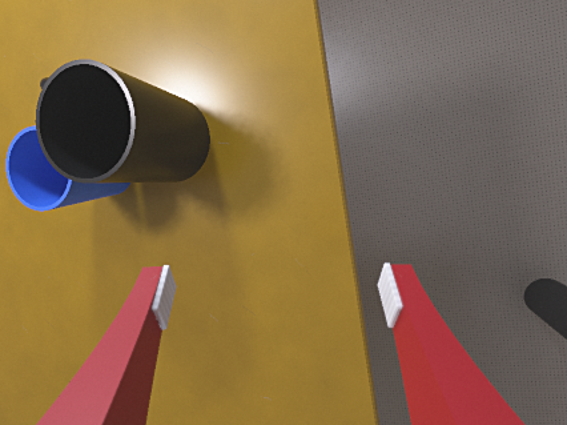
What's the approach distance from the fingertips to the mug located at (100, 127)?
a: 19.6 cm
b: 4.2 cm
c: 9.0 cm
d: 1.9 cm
a
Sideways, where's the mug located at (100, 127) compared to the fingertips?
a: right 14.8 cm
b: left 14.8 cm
b
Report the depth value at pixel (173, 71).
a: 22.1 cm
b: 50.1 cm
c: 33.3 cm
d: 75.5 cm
c
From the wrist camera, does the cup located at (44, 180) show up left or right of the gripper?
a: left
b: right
a
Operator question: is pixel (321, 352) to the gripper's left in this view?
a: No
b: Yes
a
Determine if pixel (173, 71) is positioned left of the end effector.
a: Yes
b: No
a
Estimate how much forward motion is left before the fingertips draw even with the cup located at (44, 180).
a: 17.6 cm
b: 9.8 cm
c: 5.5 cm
a
